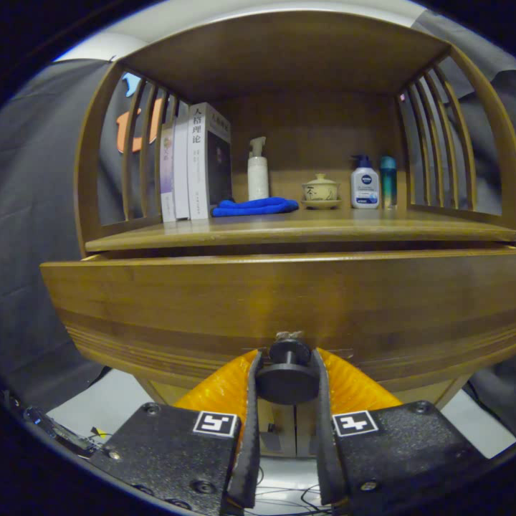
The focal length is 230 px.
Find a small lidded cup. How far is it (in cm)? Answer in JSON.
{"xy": [320, 190], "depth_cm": 43.9}
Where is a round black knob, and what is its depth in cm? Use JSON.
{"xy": [287, 373], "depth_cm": 11.2}
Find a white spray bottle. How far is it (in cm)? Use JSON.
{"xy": [257, 170], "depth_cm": 46.7}
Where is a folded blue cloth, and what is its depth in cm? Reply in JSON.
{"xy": [255, 207], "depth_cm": 38.9}
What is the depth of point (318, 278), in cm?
14.8
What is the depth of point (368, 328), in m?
0.160
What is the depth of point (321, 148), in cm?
51.0
